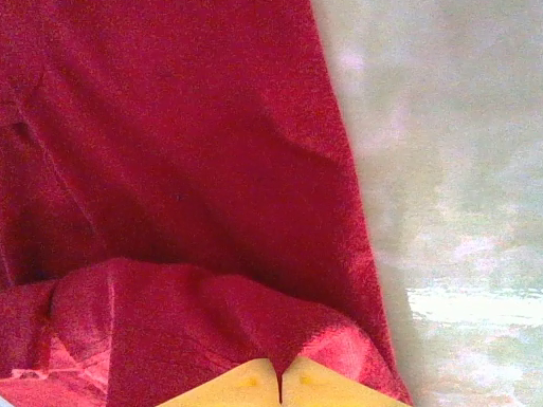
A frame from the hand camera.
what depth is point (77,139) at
~167 mm
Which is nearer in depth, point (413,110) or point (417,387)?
point (413,110)
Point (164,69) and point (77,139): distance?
~51 mm
